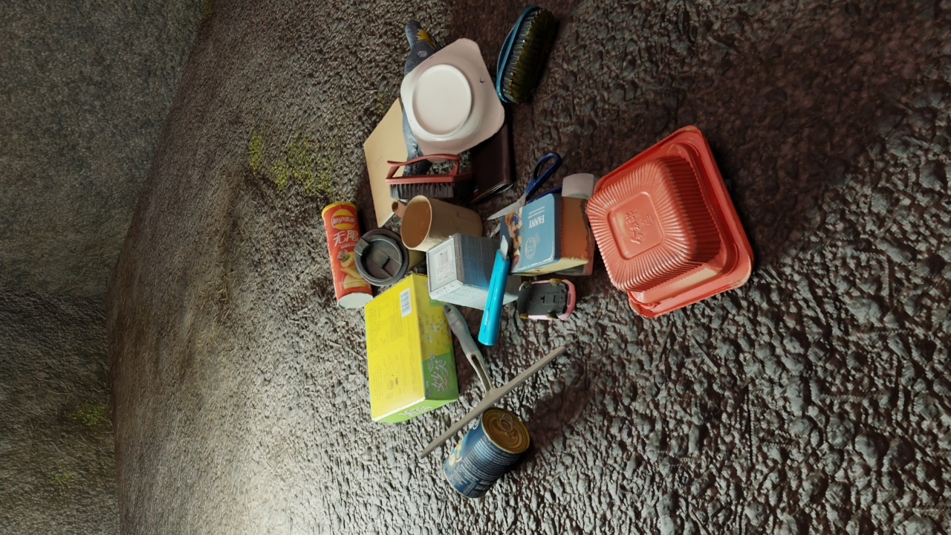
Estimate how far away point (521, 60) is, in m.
0.991
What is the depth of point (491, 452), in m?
0.900
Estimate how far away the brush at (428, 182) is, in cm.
109.7
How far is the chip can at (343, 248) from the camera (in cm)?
133.6
